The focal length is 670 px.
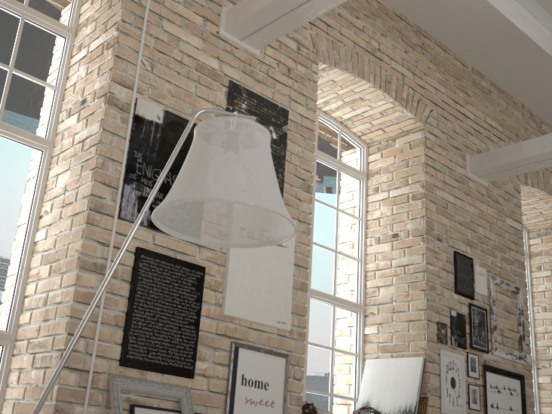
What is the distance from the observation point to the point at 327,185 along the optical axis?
630 centimetres

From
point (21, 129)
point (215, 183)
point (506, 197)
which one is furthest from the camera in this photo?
point (506, 197)

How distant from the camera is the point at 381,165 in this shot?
21.6ft

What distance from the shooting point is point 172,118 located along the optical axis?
4206 mm

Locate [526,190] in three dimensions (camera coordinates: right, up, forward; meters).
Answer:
(2.79, 0.19, 7.80)

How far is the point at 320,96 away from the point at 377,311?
6.55ft

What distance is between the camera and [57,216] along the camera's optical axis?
3.94 metres

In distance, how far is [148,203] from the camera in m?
2.02

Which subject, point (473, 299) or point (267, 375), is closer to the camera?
point (267, 375)

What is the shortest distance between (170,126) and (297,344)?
1705 mm

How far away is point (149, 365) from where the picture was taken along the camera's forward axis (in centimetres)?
372

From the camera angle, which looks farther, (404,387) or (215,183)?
(404,387)

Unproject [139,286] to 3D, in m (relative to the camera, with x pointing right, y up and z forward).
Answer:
(-0.78, -0.45, 3.77)

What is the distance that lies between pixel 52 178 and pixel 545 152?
14.2 ft

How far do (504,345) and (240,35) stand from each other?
3.89 meters

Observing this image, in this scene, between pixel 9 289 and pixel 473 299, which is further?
pixel 473 299

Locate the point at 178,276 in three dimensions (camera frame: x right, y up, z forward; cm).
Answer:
(-58, -41, 398)

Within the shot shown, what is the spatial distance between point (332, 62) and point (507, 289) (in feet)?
9.61

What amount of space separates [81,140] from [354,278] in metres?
3.14

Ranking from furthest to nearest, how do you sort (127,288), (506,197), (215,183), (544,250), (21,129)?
(544,250), (506,197), (21,129), (127,288), (215,183)

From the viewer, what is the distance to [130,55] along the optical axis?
13.5 feet

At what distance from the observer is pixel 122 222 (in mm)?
3820

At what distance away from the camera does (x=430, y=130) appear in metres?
6.42
